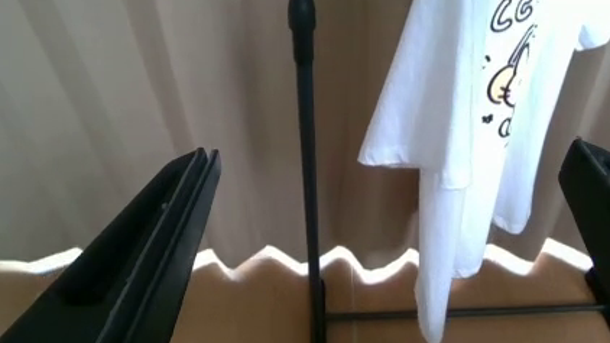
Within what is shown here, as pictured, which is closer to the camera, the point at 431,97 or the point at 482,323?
the point at 431,97

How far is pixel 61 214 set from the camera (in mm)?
1245

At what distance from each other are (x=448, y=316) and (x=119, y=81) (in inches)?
37.38

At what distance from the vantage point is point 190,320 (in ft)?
4.067

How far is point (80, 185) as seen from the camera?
3.844ft

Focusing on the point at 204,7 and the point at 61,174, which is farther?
the point at 61,174

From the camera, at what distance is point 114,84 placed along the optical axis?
0.985m

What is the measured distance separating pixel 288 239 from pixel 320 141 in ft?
1.128

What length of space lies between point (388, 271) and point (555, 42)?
788mm

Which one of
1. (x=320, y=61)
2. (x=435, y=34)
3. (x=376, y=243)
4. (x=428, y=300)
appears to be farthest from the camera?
(x=376, y=243)

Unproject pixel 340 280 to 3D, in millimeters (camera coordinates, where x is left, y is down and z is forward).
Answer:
(-101, 301, 1299)

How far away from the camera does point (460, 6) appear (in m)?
0.403

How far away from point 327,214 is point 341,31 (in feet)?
1.656

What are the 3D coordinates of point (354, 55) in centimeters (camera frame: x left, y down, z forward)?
(-10.2, -23.1, 93.7)

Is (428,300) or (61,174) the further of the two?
(61,174)

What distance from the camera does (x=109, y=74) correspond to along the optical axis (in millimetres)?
969

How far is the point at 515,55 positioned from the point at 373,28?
1.142 feet

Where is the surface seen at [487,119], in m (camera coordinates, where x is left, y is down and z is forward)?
(-0.266, -0.076, 0.659)

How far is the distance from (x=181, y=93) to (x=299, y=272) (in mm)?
611

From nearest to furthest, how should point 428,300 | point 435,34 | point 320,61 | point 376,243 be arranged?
point 435,34, point 428,300, point 320,61, point 376,243

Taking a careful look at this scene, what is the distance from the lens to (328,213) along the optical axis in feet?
4.032

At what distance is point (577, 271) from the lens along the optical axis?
1272 mm

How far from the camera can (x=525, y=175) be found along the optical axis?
2.828 feet
